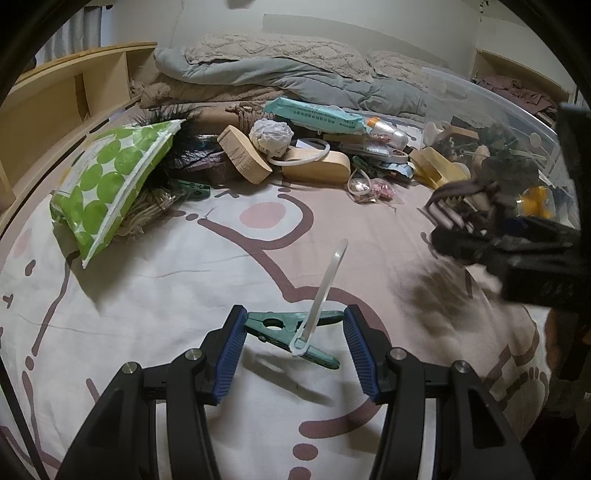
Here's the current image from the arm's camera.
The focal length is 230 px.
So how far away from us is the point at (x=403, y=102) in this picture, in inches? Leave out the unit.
25.2

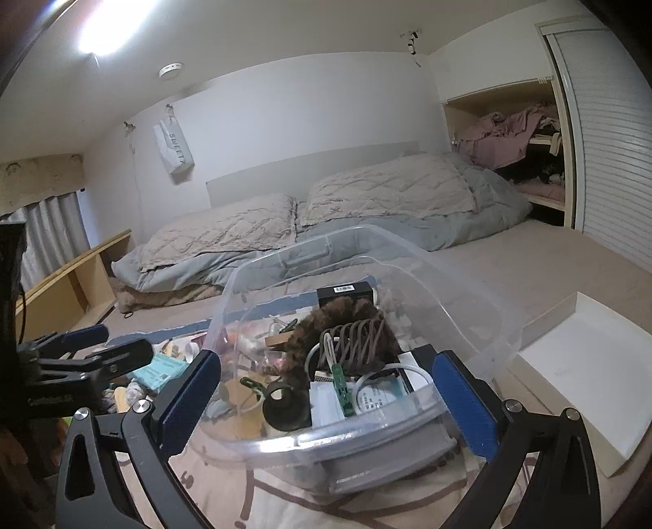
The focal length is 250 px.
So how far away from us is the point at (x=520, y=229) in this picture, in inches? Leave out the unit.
29.8

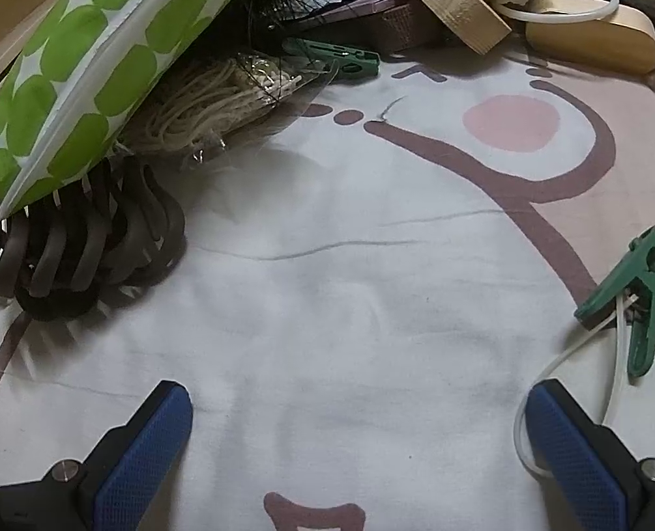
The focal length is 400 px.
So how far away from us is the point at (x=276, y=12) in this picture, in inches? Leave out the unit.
7.1

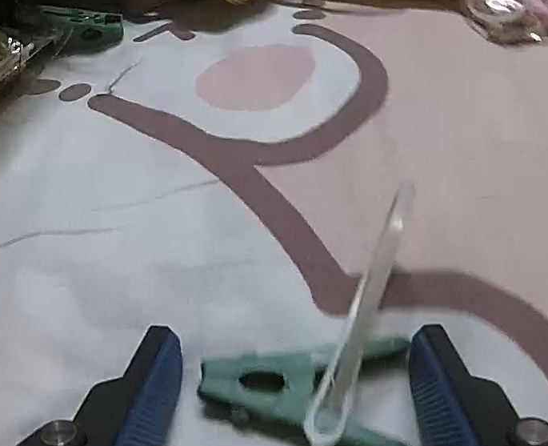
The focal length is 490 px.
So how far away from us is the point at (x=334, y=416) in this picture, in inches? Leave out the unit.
4.2

